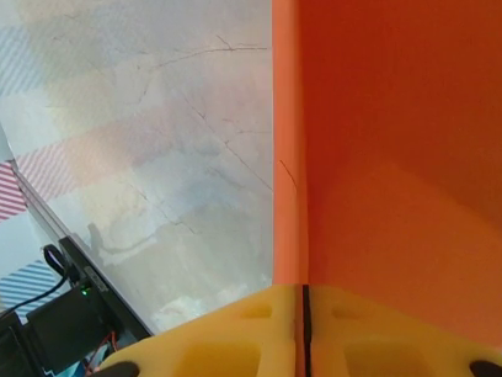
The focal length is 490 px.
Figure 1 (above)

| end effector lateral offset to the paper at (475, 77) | 3.2 cm right |
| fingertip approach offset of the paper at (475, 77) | 1.8 cm |
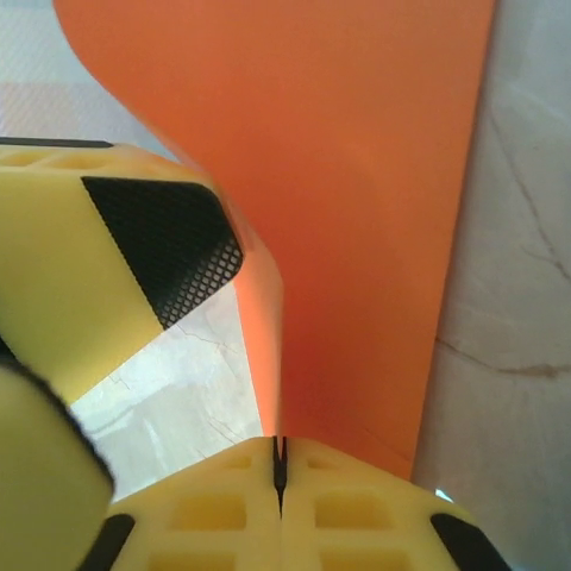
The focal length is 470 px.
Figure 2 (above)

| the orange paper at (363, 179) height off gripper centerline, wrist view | 5.6 cm up |
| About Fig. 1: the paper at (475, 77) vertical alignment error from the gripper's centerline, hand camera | 4.1 cm up |
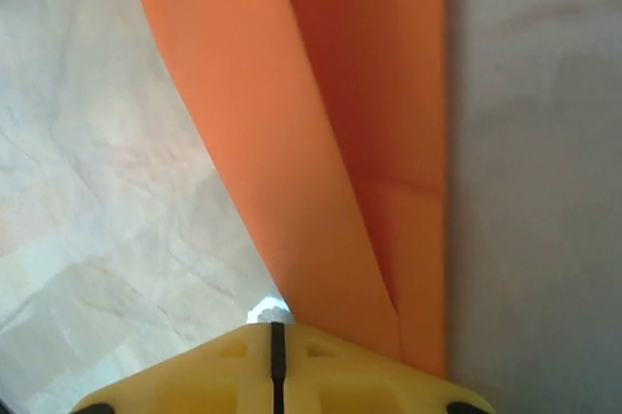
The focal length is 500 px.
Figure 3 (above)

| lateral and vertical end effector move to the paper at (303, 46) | 0.3 cm right / 5.7 cm up |
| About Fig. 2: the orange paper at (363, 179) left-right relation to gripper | right |
